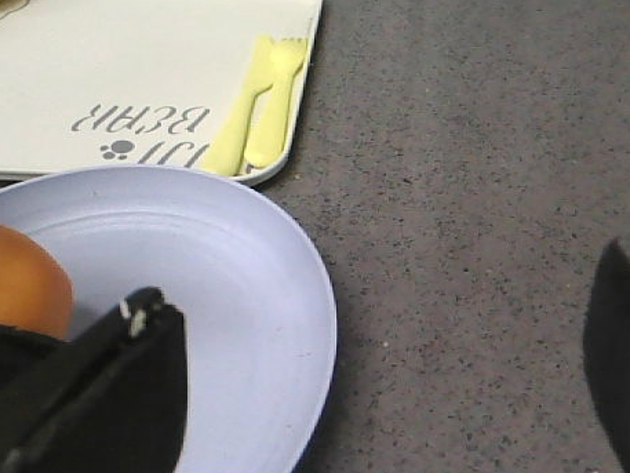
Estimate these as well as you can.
[request] Would turning the camera right reduce the error in centring the tray at <93, 68>?
[reply] no
[request] Compared with panning right, does panning the camera left carry more or less chance of the plate at <185, 230> blocking the middle of the view?
[reply] more
